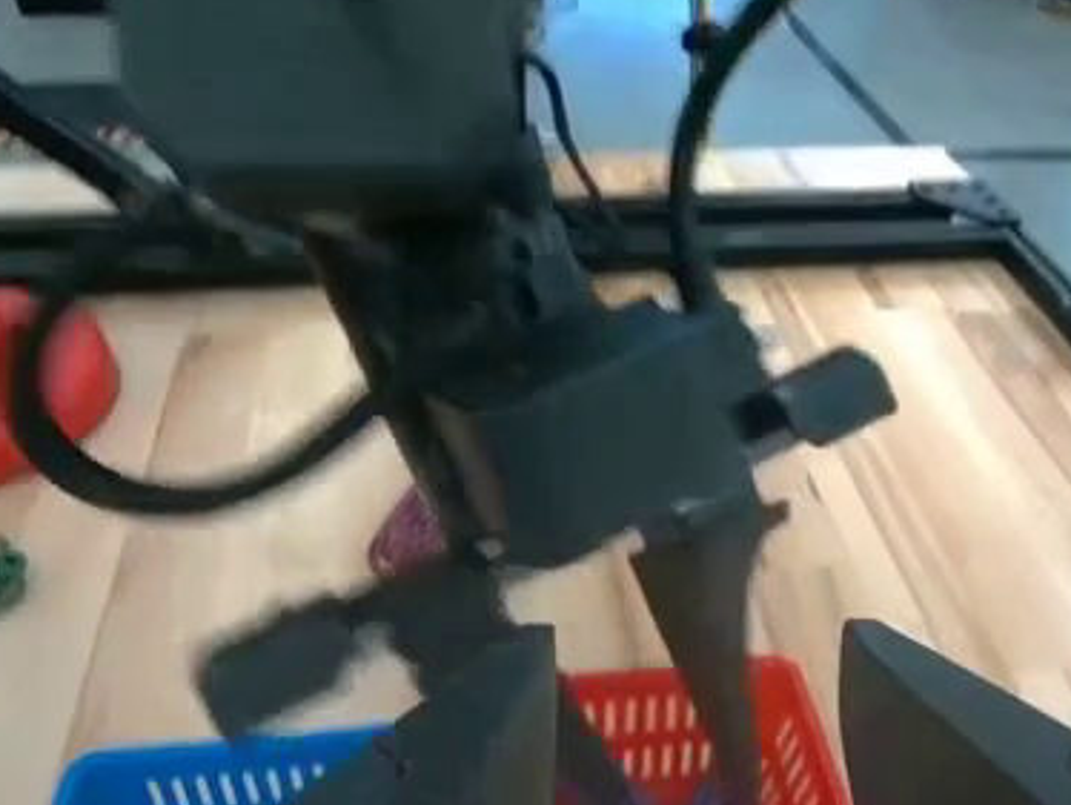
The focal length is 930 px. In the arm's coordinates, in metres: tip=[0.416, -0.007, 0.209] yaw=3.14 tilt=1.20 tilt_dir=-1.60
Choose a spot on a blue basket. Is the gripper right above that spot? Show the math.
Blue basket: at (150, 797)
Spot straight below the gripper: below the image
Error right in the image ≈ -0.145 m
Error up in the image ≈ 0.082 m
Image right, in the arm's axes = (cos(yaw), sin(yaw)) = (cos(3.14), sin(3.14)) = (-1.000, 0.002)
Image up, in the arm's axes = (-sin(yaw), cos(yaw)) = (-0.002, -1.000)
Move = error right × image right + error up × image up = -0.145 × (-1.000, 0.002) + 0.082 × (-0.002, -1.000) = (0.145, -0.082) m
Target = tip + move = (0.416, -0.007) + (0.145, -0.082) = (0.561, -0.089) m
Length of the move = √(0.145² + (-0.082)²) = 0.167 m
Lined up (within 0.02 m)? 0.167 ≥ 0.02, so no
